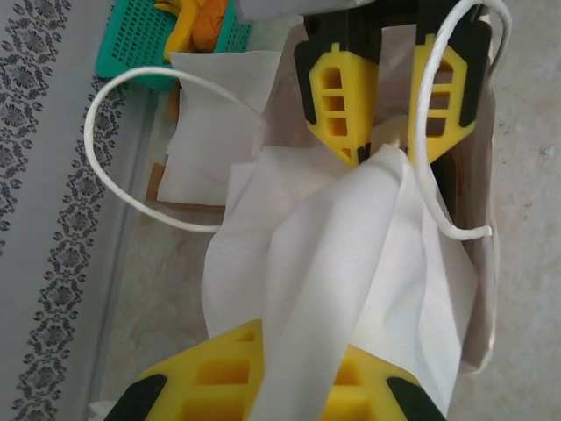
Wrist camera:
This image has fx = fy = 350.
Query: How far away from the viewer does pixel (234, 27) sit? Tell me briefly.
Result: Pixel (234, 27) lies at roughly 52.8 centimeters from the camera.
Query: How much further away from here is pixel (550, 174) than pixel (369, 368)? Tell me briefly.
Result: Measured from the camera, pixel (550, 174) sits behind pixel (369, 368) by 30.8 centimeters.
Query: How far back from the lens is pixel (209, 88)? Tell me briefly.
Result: Pixel (209, 88) lies at roughly 50.3 centimeters from the camera.
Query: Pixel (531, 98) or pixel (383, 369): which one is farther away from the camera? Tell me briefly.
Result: Of pixel (531, 98) and pixel (383, 369), the more remote from the camera is pixel (531, 98).
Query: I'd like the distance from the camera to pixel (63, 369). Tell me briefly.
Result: The distance between the lens and pixel (63, 369) is 54.0 centimeters.
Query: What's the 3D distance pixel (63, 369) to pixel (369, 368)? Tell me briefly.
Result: The 3D distance between pixel (63, 369) and pixel (369, 368) comes to 62.9 centimeters.
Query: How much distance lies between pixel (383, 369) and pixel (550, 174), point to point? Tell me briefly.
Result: Going straight from pixel (383, 369) to pixel (550, 174) covers 42.5 centimeters.
